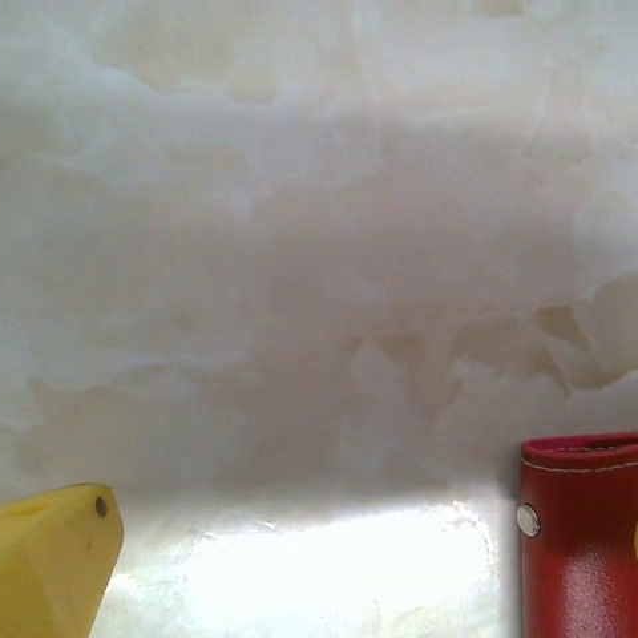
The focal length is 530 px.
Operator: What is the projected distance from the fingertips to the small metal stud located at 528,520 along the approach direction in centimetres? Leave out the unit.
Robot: 1.5
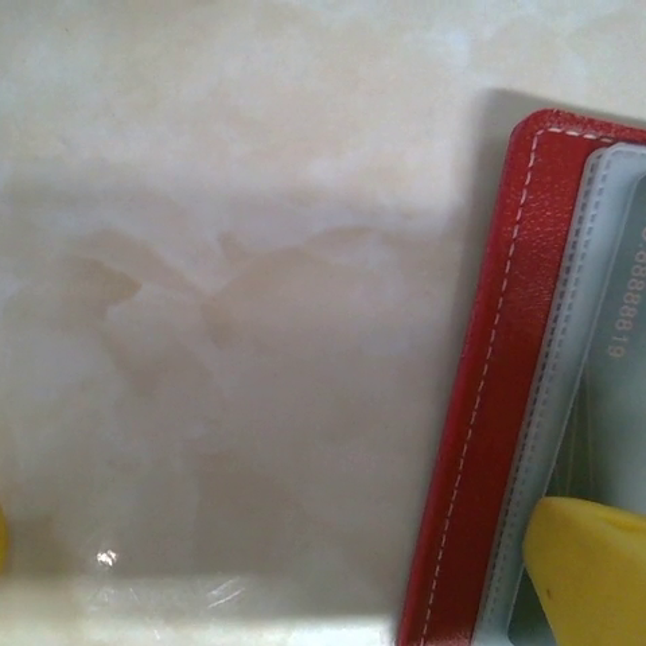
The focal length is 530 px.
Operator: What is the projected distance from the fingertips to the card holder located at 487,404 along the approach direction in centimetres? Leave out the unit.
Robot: 0.9
